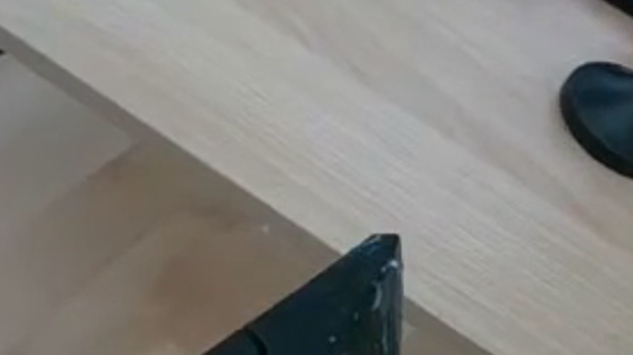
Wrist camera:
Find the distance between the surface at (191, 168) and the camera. I'd estimate 26.1 centimetres.
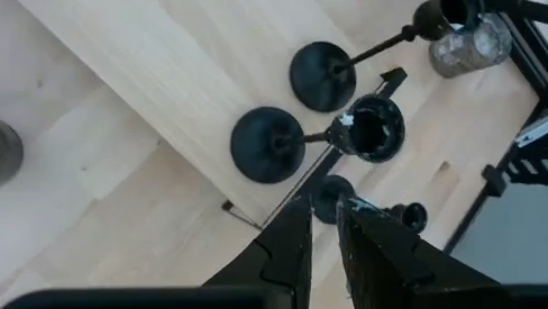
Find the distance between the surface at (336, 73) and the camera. I'd estimate 32.6 centimetres.
